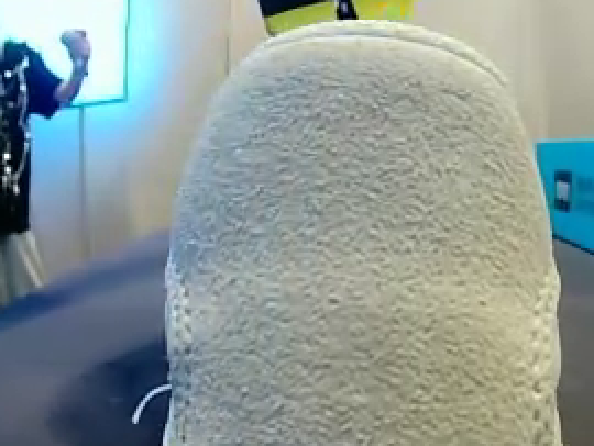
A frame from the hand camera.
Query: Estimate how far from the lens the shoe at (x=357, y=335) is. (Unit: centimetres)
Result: about 6.3 centimetres
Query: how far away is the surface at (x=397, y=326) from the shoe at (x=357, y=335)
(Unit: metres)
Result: about 0.006 metres
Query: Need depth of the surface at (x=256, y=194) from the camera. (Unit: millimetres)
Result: about 73 millimetres
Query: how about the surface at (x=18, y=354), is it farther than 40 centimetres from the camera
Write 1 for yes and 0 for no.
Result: 0
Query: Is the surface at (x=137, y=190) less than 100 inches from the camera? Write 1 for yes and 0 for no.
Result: 1
